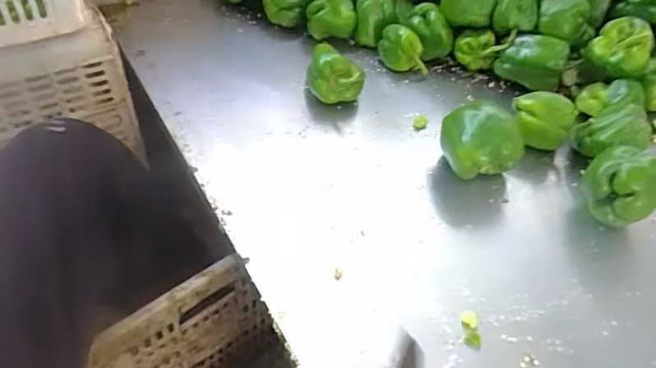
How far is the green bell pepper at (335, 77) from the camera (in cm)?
78.7
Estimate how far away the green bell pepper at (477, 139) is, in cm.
65.7
